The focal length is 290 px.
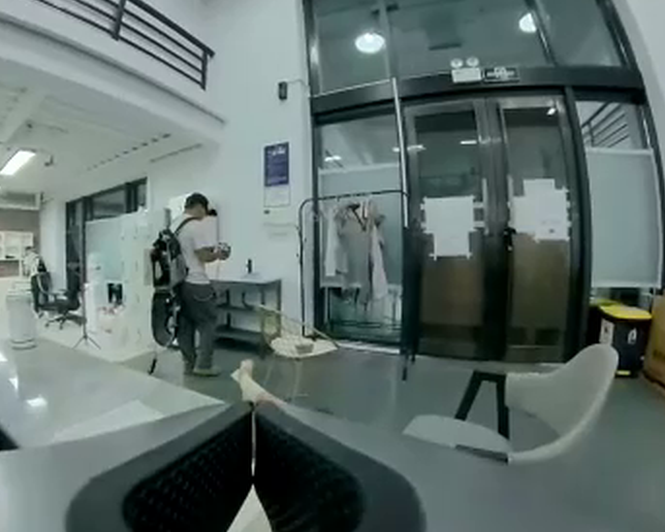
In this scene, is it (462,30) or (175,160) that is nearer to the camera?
(462,30)

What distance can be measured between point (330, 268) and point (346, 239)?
33.0cm

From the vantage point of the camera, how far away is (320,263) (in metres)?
3.115

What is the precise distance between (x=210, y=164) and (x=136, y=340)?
2.469 meters

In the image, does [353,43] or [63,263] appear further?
[63,263]

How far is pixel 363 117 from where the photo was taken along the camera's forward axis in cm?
294.4

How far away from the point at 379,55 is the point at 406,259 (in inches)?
87.31

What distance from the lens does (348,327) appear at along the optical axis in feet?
10.122

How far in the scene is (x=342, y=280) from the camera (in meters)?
2.879

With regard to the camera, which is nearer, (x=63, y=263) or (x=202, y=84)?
(x=202, y=84)

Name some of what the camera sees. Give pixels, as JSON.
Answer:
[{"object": "white chair", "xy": [553, 397]}]

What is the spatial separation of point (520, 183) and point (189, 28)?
4067 millimetres

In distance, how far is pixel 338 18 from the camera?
9.773ft

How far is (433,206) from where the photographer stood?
2.788m

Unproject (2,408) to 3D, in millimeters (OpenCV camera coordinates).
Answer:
(-603, 287, 301)

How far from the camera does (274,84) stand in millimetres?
2874

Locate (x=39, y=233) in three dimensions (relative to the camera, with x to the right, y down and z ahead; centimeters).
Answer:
(-562.1, -64.4, 390.0)

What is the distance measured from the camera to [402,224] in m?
2.856
